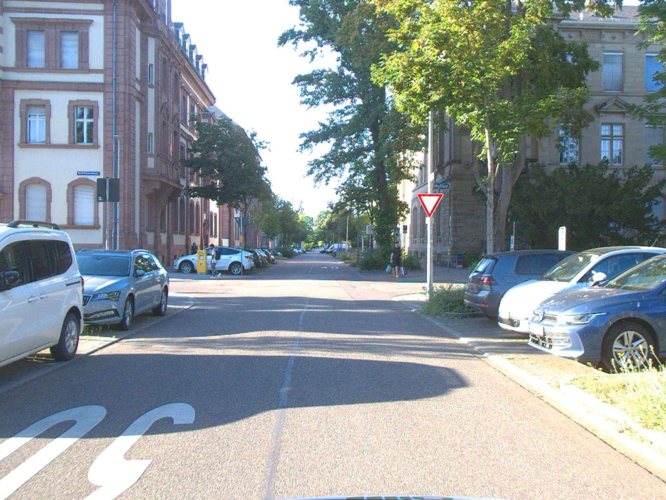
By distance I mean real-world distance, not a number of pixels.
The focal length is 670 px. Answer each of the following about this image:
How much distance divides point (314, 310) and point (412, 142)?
73.7ft

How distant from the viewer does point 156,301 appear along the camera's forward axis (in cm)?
1526

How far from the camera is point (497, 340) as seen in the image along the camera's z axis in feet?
36.6

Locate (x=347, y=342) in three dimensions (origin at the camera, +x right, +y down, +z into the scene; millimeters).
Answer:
(237, 1447, 11087)

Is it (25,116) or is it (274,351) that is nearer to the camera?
(274,351)

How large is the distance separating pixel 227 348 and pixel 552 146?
133ft

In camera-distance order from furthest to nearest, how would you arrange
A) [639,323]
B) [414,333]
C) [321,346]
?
[414,333] → [321,346] → [639,323]

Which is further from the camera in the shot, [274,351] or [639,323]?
[274,351]

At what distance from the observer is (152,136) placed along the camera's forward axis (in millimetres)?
42248

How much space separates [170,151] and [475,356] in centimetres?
3894

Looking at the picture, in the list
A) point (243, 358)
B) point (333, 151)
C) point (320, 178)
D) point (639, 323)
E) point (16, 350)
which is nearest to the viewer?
point (639, 323)

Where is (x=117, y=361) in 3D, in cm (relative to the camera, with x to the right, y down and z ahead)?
(-300, 148, 953)

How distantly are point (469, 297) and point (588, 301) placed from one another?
18.8 feet

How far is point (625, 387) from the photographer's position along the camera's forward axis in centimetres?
552

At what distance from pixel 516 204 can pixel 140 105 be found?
910 inches

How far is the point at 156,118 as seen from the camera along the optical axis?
139 feet

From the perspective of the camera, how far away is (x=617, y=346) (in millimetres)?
7938

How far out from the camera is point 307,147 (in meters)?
47.0

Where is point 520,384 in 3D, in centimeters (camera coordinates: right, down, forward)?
(218, 148, 770)

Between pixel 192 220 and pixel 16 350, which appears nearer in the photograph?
pixel 16 350

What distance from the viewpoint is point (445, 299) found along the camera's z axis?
1601 centimetres

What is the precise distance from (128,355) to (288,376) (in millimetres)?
3034

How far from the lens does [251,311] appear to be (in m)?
16.7
